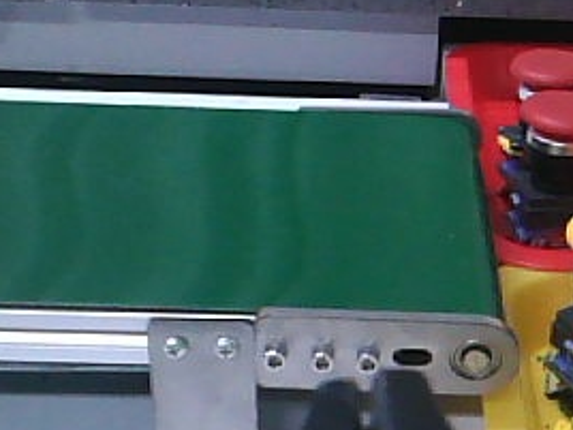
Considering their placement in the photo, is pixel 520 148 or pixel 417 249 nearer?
pixel 417 249

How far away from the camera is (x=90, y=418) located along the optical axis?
39.2 cm

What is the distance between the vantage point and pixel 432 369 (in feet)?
1.072

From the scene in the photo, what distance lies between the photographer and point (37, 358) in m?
0.338

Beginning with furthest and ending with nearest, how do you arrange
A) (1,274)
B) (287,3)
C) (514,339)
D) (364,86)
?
(364,86) > (287,3) > (1,274) > (514,339)

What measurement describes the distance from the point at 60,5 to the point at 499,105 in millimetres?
266

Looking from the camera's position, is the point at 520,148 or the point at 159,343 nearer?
the point at 159,343

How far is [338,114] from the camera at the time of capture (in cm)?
45.2

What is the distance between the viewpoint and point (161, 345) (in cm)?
33.1

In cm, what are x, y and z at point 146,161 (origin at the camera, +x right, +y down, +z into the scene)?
(-5.4, -2.1, 41.5)

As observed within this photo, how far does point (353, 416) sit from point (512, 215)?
378mm

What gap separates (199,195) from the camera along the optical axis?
0.391 m

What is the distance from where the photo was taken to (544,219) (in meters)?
0.448

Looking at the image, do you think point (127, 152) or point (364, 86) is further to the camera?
point (364, 86)

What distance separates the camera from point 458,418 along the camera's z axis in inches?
13.92

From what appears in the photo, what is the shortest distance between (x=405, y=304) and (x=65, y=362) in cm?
10.9

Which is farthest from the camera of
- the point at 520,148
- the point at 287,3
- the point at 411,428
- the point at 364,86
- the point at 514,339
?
the point at 364,86

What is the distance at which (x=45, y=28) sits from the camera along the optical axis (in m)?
0.641

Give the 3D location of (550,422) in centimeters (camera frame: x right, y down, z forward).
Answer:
(9.6, 7.5, 37.9)

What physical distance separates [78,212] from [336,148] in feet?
0.350

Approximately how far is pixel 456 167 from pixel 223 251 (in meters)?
0.107

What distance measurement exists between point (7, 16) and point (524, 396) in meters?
0.414

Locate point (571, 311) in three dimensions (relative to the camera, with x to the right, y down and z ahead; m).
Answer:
(0.102, 0.034, 0.372)
